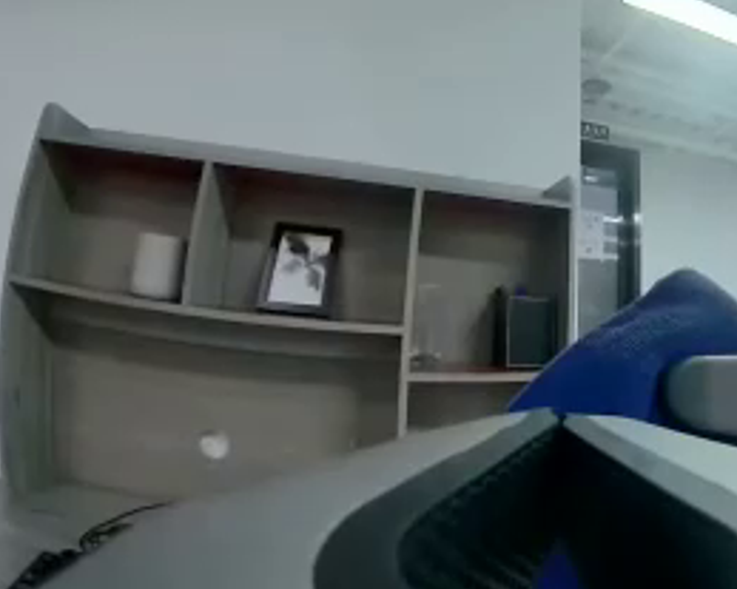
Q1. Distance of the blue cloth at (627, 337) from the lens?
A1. About 5.4 in

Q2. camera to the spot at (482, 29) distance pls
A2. About 31.7 in

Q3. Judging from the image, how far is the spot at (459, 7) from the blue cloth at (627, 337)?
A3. About 36.7 in

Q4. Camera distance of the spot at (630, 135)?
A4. About 126.4 in

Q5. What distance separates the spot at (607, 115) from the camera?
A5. About 123.4 in

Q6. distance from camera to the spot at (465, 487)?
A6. About 3.4 in

